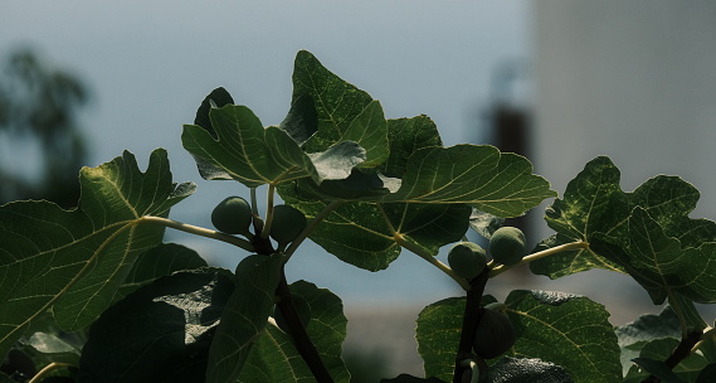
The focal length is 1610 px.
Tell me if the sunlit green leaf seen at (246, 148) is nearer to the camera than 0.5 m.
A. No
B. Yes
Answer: A. No
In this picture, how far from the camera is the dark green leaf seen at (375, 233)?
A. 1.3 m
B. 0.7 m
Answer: A. 1.3 m
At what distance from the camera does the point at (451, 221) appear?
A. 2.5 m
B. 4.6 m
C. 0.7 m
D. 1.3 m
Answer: D. 1.3 m
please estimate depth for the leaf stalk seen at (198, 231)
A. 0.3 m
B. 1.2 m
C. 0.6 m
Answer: B. 1.2 m
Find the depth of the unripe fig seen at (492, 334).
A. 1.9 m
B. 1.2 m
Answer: B. 1.2 m
